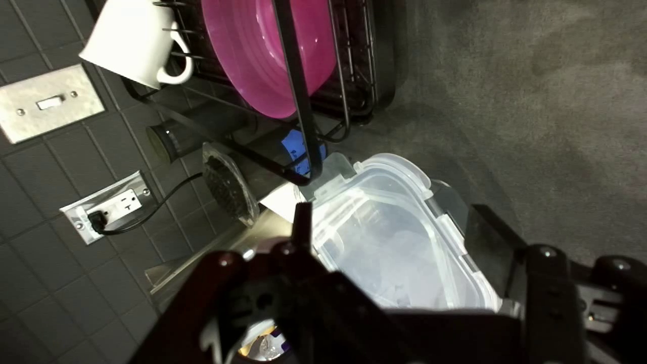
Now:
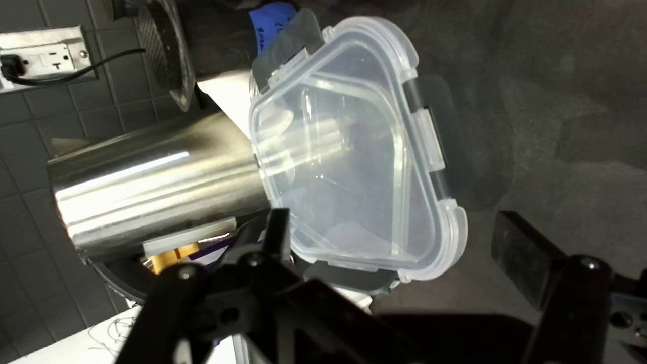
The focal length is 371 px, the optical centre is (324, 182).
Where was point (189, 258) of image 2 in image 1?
[271, 335]
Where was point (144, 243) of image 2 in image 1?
hidden
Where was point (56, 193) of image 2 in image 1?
hidden
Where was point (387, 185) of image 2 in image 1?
[431, 263]
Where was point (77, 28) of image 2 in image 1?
[137, 173]
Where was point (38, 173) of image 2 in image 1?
[128, 296]
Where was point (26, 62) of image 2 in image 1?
[106, 213]
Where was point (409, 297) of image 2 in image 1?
hidden
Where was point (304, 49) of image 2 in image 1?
[340, 175]
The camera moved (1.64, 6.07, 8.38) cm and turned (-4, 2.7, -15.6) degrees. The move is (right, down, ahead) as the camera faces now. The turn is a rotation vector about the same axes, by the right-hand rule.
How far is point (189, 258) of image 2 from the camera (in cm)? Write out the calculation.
Match in image 1: (271, 335)
Lens distortion: small
Without the rotation = (271, 335) rotated by (4, -2.7, 15.6) degrees = (219, 285)
Disparity in x = 219 - 189 = 30 px
Pixels from centre = 219 - 324 = -105 px
Depth = (focal length * move right - pixels from centre * move ahead) / disparity = (371 * 1.64 - (-105) * 8.38) / 30 = (608.44 - (-879.9)) / 30 = 1488.34 / 30 = 49.6 cm
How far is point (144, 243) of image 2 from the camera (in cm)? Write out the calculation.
Match in image 1: hidden, so can't triangulate
Depth by eye: about 40.3 cm
